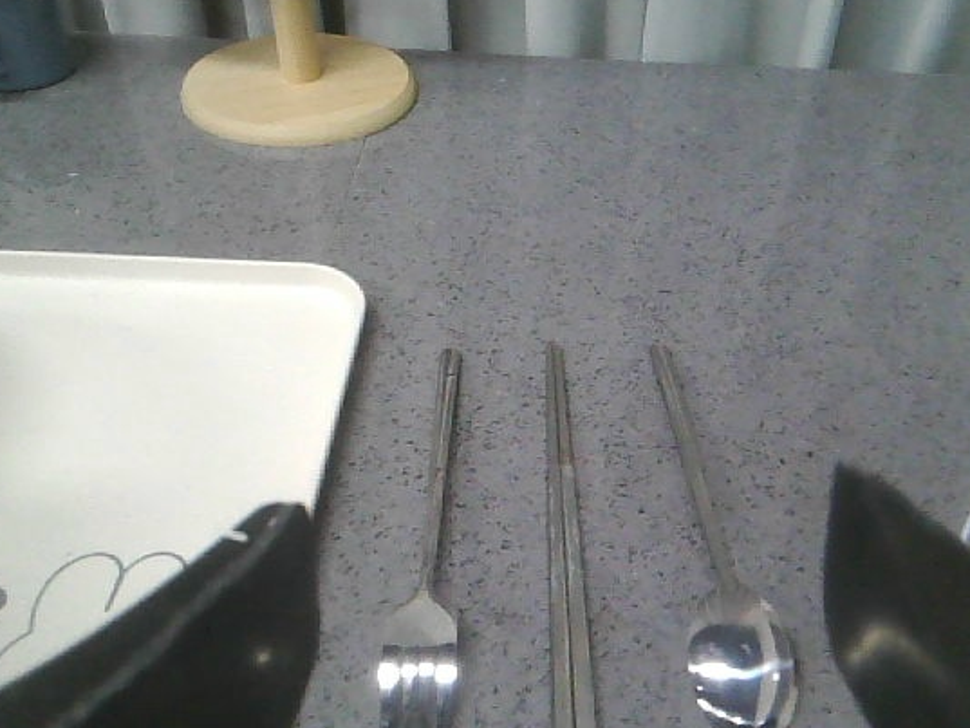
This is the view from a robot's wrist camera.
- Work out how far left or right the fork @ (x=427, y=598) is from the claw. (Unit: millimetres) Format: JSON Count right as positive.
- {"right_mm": -48}
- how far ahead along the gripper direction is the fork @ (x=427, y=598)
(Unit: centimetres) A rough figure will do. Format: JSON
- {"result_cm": 15}
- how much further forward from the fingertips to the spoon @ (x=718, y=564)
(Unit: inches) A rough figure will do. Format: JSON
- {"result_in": 7}
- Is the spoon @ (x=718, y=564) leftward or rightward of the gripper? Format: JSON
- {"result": "right"}
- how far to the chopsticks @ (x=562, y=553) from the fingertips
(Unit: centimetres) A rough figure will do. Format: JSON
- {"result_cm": 22}
